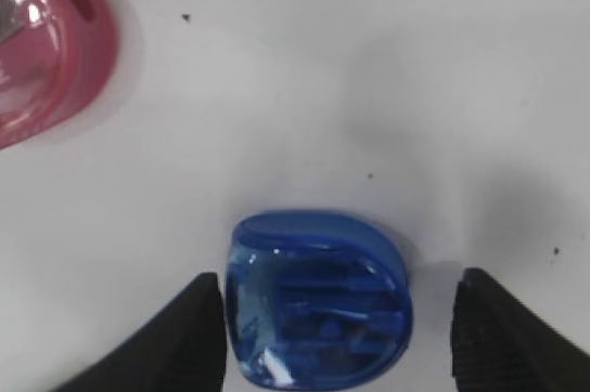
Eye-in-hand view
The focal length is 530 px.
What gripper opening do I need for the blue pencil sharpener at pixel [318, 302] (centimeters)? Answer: 4.0 centimeters
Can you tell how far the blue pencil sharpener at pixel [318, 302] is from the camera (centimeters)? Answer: 11.2 centimeters
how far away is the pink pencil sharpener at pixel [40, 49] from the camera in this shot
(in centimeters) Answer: 10.4 centimeters
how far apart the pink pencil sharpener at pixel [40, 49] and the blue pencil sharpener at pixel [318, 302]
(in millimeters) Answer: 74 millimeters
